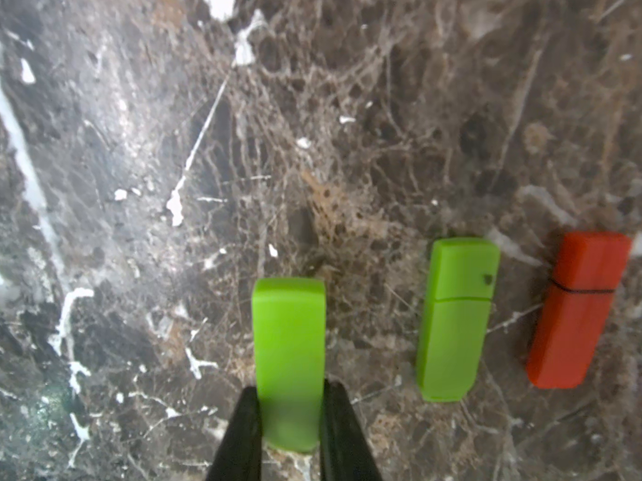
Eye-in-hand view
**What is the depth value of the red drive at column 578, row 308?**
11.1 cm.

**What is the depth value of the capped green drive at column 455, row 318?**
10.8 cm.

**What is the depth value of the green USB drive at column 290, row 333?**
7.7 cm.

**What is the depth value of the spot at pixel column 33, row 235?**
9.5 cm.

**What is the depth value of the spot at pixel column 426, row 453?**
14.4 cm.

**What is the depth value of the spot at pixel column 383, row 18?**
8.2 cm.

